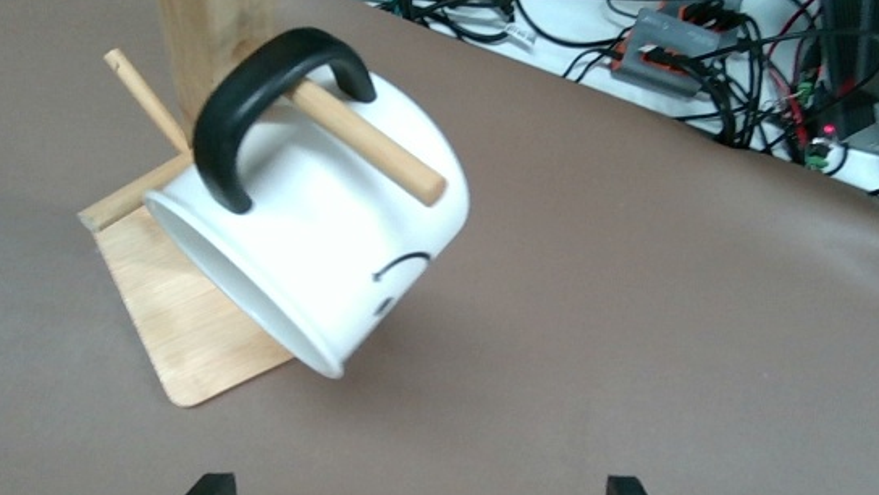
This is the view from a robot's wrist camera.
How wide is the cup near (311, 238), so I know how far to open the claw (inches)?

3.7 inches

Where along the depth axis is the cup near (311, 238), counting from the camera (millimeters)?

205 millimeters

